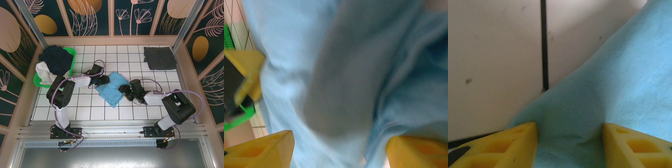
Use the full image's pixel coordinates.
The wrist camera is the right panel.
You point straight at the blue cloth located at column 632, row 80 after moving 3.9 cm to the right and 2.4 cm up.
Ignoring sideways offset, the blue cloth located at column 632, row 80 is ahead of the fingertips along the gripper's axis by 1.8 cm.
